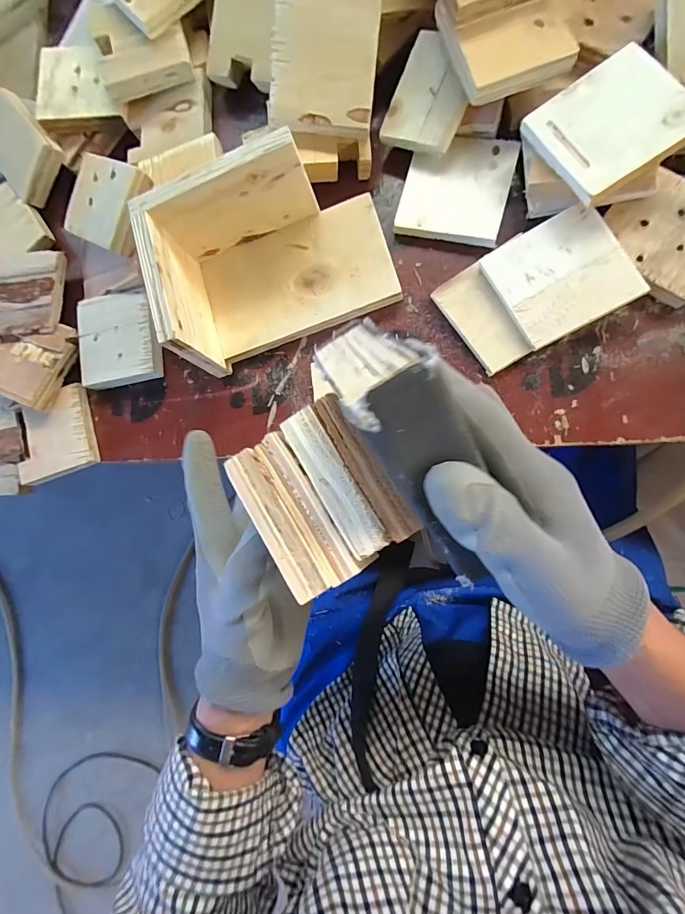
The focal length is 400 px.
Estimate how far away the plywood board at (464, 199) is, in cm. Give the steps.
Edges: (405, 179), (508, 195)
Physical size: about 9.3 cm
Size in the image = sqrt((508 - 405)^2 + (195 - 179)^2) = 104 px
Depth = focal length * physical size / size in the image = 400 * 9.3 / 104 = 35.8 cm
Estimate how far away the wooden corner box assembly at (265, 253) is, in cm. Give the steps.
Edges: (148, 303), (374, 205)
Physical size: about 20.7 cm
Size in the image = sqrt((374 - 148)^2 + (303 - 205)^2) = 246 px
Depth = focal length * physical size / size in the image = 400 * 20.7 / 246 = 33.7 cm
